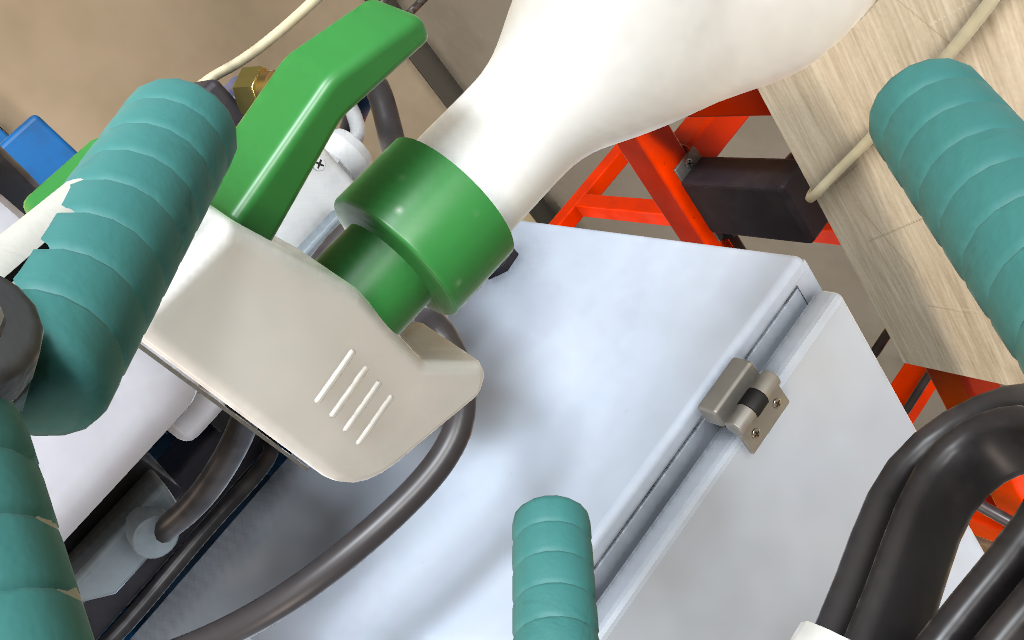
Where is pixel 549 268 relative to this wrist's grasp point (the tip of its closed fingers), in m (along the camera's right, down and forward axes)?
(0.018, -0.029, 0.448)

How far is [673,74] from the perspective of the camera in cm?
19.3

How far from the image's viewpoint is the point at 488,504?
1.505 ft

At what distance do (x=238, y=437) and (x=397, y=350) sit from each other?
0.249m

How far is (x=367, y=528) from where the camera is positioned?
343mm

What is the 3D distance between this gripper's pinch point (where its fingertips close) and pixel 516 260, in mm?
480

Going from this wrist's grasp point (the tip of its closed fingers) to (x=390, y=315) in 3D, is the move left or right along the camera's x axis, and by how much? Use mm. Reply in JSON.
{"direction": "left", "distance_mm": 29}

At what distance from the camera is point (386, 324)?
0.177 meters

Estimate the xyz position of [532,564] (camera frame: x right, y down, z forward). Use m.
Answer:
(0.003, 0.040, 0.152)

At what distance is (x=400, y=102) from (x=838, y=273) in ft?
4.640

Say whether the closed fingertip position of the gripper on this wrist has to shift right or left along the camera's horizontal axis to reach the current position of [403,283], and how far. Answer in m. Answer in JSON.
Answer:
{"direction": "left", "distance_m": 0.026}

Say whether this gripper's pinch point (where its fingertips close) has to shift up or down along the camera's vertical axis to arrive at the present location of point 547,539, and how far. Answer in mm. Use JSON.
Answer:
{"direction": "down", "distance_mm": 40}

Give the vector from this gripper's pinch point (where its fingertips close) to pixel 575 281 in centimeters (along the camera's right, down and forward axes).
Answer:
(3.2, -2.0, 42.0)

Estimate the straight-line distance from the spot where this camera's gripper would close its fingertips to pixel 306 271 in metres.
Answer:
0.048

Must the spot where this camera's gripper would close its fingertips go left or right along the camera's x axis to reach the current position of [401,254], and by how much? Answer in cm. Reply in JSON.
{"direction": "left", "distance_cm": 2.6}

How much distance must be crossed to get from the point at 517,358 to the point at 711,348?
128mm

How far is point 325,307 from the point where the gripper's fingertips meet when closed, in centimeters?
4.9

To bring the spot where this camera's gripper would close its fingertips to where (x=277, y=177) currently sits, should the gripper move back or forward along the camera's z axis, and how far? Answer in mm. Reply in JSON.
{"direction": "forward", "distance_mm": 18}

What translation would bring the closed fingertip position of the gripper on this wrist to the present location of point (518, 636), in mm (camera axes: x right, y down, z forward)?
(-5, 53, 15)

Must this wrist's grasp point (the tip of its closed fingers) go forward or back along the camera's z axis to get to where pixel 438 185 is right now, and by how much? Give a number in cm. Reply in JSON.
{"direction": "forward", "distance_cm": 4.4}
